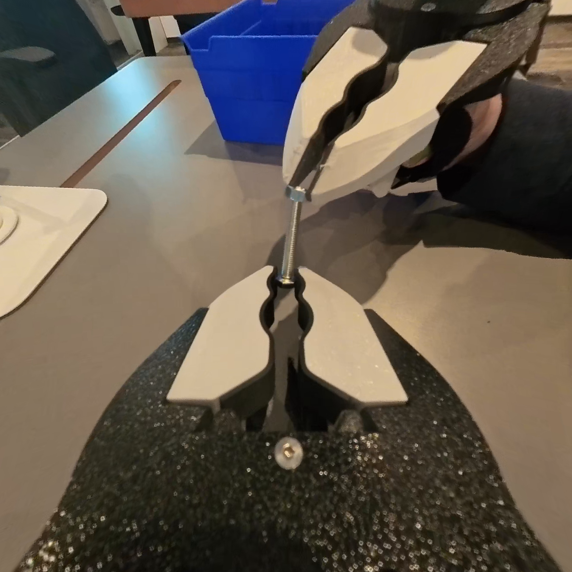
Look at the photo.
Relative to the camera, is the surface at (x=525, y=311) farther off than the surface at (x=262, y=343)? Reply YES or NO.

YES

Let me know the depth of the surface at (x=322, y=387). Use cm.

6.8

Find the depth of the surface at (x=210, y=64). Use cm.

24.8

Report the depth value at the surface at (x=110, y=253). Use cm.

22.5

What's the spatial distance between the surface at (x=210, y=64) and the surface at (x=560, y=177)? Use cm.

31.8

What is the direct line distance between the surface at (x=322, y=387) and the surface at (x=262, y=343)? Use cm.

2.4

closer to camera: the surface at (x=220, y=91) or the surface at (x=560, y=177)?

surface at (x=560, y=177)

